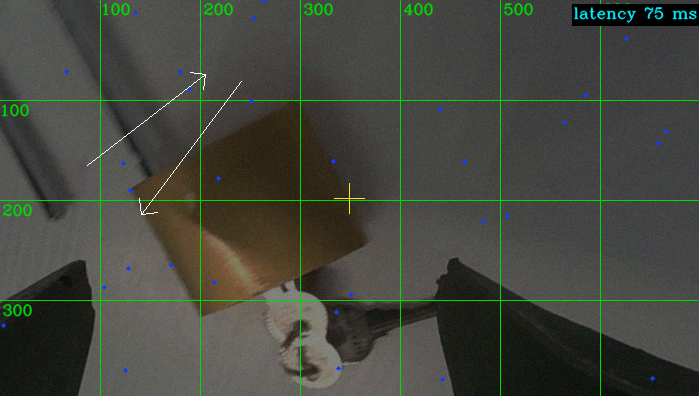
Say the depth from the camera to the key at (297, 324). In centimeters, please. 18.3
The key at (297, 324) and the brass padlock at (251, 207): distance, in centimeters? 4.4
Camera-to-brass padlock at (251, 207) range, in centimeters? 16.0
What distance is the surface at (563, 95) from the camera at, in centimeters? 16.6
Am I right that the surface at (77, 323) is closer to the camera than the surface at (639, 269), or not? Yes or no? yes
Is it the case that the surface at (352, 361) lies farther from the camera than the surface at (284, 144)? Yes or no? yes
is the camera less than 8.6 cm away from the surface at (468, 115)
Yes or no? no
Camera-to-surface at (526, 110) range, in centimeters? 16.8
